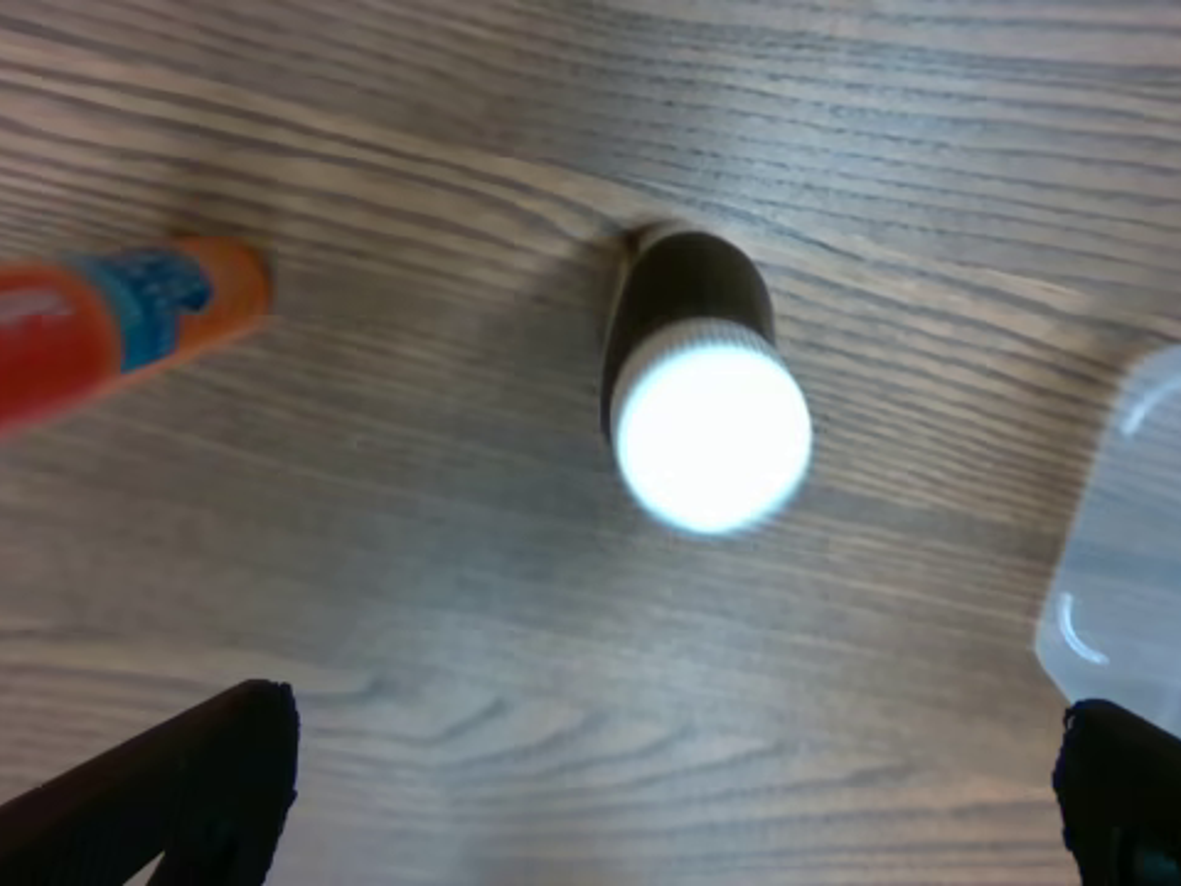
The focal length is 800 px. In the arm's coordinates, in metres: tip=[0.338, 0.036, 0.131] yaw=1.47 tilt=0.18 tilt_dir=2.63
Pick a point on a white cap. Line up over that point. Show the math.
White cap: at (712, 434)
Spot straight below the gripper: (637, 420)
Gap right in the picture ≈ 0.008 m
Gap up in the picture ≈ 0.028 m
Picture right, in the arm's axes = (cos(yaw), sin(yaw)) = (cos(1.47), sin(1.47)) = (0.101, 0.995)
Picture up, in the arm's axes = (-sin(yaw), cos(yaw)) = (-0.995, 0.101)
Move = gap right × picture right + gap up × picture up = 0.008 × (0.101, 0.995) + 0.028 × (-0.995, 0.101) = (-0.027, 0.011) m
New position = tip + move = (0.338, 0.036) + (-0.027, 0.011) = (0.311, 0.047) m
Distance to move = √((-0.027)² + 0.011²) = 0.029 m
Lined up already (within 0.02 m)? 0.029 ≥ 0.02, so no
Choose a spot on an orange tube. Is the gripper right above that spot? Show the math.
Orange tube: at (13, 335)
Spot straight below the gripper: (637, 420)
Gap right in the picture ≈ -0.100 m
Gap up in the picture ≈ 0.039 m
Picture right, in the arm's axes = (cos(yaw), sin(yaw)) = (cos(1.47), sin(1.47)) = (0.101, 0.995)
Picture up, in the arm's axes = (-sin(yaw), cos(yaw)) = (-0.995, 0.101)
Move = gap right × picture right + gap up × picture up = -0.100 × (0.101, 0.995) + 0.039 × (-0.995, 0.101) = (-0.049, -0.096) m
New position = tip + move = (0.338, 0.036) + (-0.049, -0.096) = (0.289, -0.060) m
Distance to move = √((-0.049)² + (-0.096)²) = 0.108 m
Lined up (within 0.02 m)? 0.108 ≥ 0.02, so no
